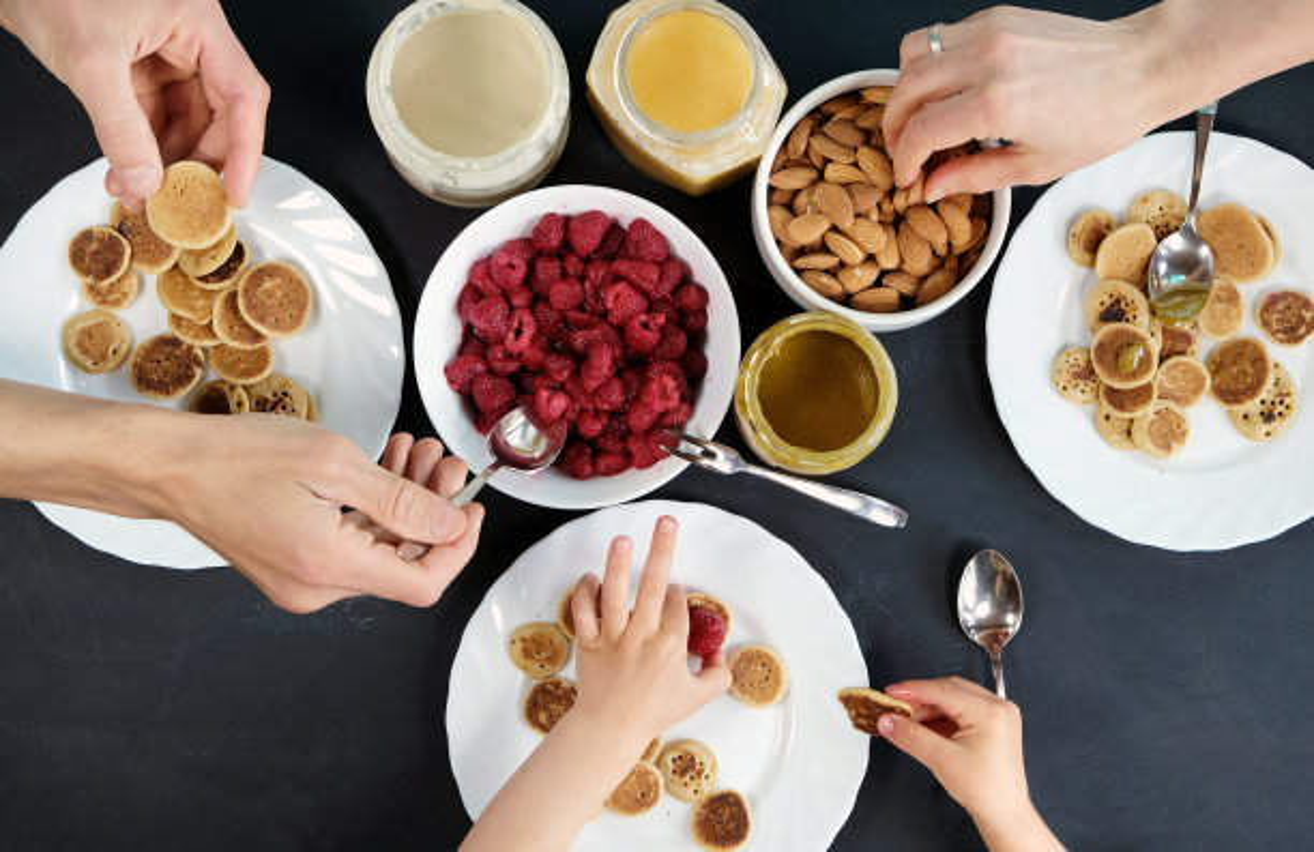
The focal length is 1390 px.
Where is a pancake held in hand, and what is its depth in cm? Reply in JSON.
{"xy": [190, 207], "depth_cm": 76.9}
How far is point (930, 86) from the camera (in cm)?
71.1
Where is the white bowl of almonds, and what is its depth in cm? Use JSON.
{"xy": [866, 215], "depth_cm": 76.3}
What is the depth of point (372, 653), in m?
0.825
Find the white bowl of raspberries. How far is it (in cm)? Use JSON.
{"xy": [578, 342], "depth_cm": 76.2}
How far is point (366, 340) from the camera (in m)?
0.799
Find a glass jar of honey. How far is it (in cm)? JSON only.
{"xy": [814, 393], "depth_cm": 77.0}
